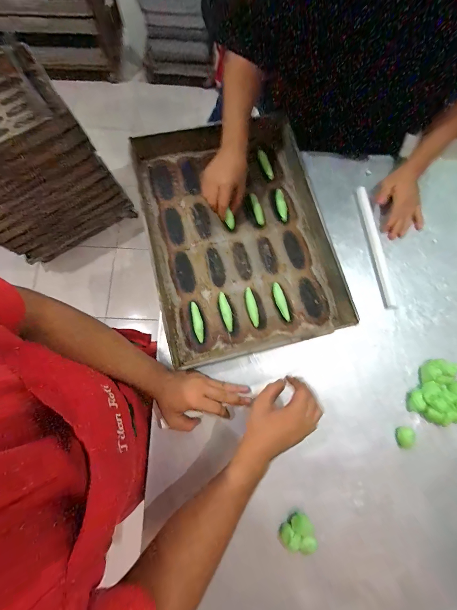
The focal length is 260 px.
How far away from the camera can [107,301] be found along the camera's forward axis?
58.34 inches

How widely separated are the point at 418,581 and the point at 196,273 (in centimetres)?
64.5

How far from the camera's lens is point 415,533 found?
45.2 centimetres

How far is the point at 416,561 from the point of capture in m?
0.433

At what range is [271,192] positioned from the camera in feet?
1.962

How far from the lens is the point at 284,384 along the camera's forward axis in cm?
43.0

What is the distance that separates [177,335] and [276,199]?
37.0 centimetres

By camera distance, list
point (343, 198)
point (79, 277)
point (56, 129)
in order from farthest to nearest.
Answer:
point (79, 277)
point (56, 129)
point (343, 198)

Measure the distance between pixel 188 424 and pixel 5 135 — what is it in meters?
1.033

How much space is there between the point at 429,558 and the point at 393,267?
523mm

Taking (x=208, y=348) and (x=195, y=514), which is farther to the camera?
(x=208, y=348)

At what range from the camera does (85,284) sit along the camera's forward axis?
140.7 cm

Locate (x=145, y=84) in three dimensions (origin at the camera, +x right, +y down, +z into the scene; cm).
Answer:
(-45.5, -120.8, 144.0)

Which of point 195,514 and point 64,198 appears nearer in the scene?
point 195,514

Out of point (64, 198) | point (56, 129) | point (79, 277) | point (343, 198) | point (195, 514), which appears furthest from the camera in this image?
point (79, 277)

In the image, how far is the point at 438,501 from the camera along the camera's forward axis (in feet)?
1.525

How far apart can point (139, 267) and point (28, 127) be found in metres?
0.755

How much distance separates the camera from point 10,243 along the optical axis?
1069 millimetres

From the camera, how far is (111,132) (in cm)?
146.4

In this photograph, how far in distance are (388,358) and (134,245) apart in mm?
1293

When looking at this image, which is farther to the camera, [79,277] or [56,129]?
[79,277]

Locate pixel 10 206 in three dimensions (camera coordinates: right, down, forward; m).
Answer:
(-0.772, -0.348, 0.929)

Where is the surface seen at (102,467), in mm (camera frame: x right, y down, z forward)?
(-153, 197, 319)
